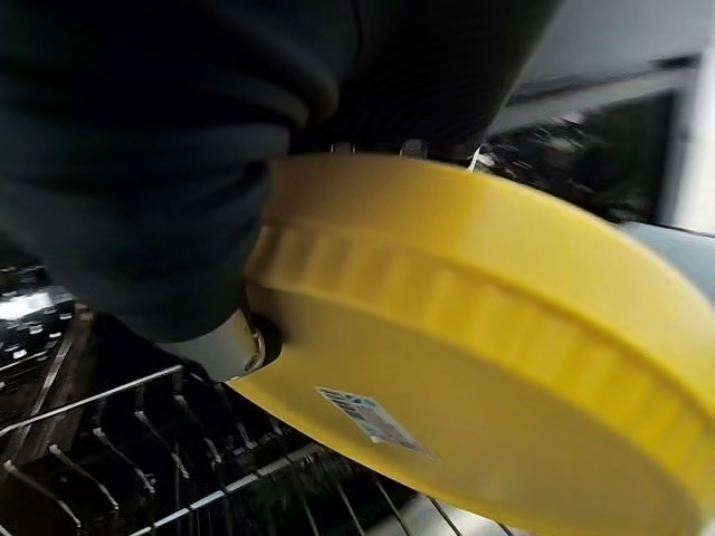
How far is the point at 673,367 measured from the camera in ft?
0.25

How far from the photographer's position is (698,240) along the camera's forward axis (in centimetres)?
14.8

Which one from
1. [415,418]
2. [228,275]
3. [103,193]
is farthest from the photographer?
[415,418]

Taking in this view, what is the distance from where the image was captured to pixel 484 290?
0.07 metres

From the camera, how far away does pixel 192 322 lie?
7.6 centimetres

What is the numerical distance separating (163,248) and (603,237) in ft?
0.30

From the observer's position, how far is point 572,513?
0.14 m

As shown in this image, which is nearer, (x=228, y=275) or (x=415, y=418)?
(x=228, y=275)

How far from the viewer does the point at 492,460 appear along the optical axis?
13.7 centimetres

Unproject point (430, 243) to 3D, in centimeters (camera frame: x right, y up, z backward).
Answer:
(2.0, 0.9, -7.5)

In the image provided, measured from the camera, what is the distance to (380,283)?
7.8 cm

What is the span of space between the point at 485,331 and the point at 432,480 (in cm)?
15.6

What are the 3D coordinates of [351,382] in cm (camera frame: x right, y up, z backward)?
(0.4, -3.3, -12.1)

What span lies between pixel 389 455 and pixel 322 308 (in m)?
0.15

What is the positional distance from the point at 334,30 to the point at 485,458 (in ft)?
0.48

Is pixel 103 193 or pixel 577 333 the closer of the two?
pixel 103 193

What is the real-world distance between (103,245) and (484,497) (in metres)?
0.20

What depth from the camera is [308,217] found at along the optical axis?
0.08 meters

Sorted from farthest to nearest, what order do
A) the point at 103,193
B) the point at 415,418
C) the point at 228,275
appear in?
the point at 415,418
the point at 228,275
the point at 103,193

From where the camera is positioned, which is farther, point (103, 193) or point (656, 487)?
point (656, 487)

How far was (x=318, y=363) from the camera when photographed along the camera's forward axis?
119mm

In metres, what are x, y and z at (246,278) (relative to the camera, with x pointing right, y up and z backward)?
(-0.023, 0.002, -0.086)

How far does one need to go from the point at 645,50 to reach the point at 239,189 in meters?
0.27
